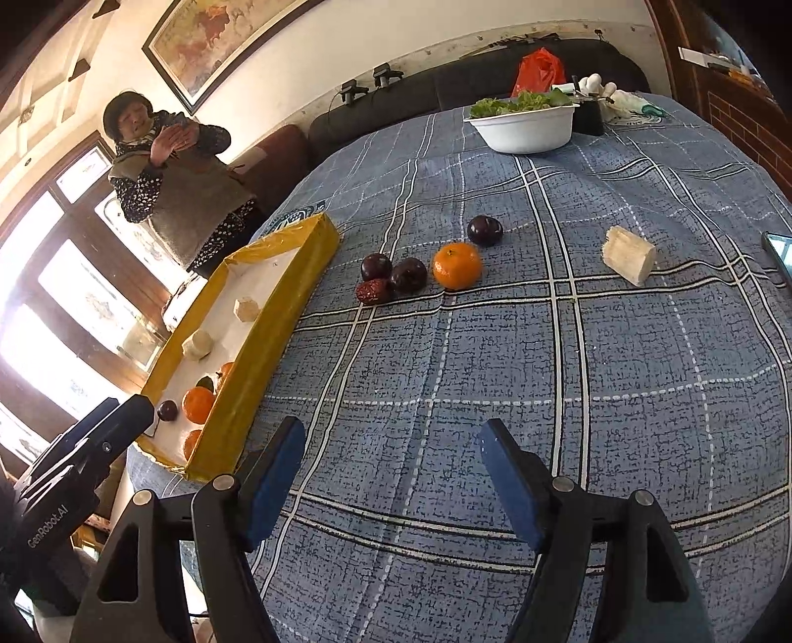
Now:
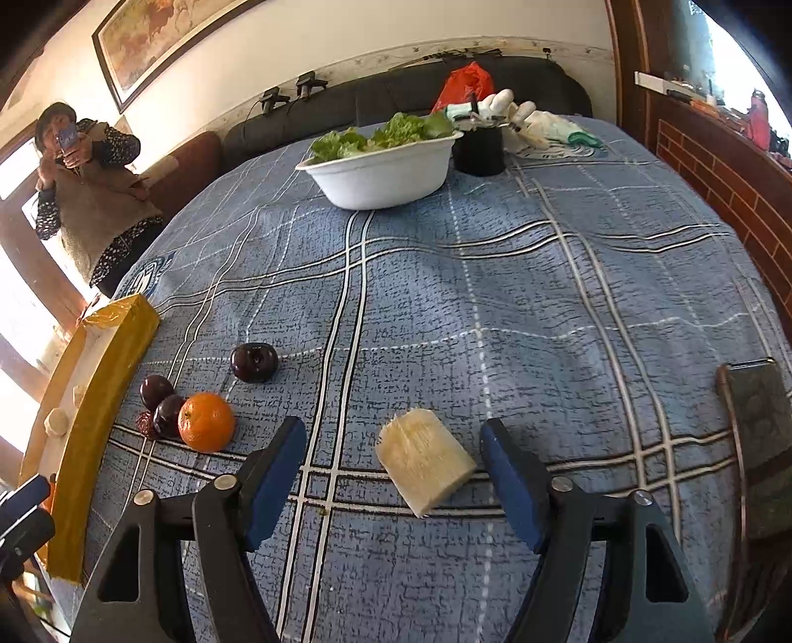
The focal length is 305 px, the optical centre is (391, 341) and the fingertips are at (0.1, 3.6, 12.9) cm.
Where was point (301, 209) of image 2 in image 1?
[464, 155]
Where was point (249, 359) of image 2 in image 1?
[489, 224]
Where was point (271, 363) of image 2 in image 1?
[501, 229]
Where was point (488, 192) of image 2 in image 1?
[603, 143]
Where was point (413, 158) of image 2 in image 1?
[556, 118]
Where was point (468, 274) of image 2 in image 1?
[609, 185]
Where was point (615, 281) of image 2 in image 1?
[692, 188]
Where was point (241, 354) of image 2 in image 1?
[480, 222]
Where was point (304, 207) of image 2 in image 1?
[467, 154]
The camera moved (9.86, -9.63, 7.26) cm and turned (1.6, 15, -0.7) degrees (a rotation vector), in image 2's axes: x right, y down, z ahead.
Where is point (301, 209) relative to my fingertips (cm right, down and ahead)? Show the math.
Match in image 1: (464, 155)
Lens distortion: too large to triangulate
Depth by eye ≈ 28.0 cm
Right of the camera ≈ -9.2 cm
Down from the camera ≈ -13.5 cm
From the fingertips = (right, down, depth) − fingertips = (-9.2, -13.5, 28.0) − (0.1, 3.6, 12.9) = (-9.3, -17.1, 15.1) cm
If I closed now, would that point be between the fingertips? no
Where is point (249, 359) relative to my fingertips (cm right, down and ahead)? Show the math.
Match in image 1: (489, 224)
Lens distortion: too large to triangulate
Depth by eye ≈ 16.1 cm
Right of the camera ≈ -8.1 cm
Down from the camera ≈ 1.0 cm
From the fingertips = (right, down, depth) − fingertips = (-8.1, 1.0, 16.1) − (0.1, 3.6, 12.9) = (-8.2, -2.6, 3.2) cm
If I closed now, would that point be between the fingertips? no
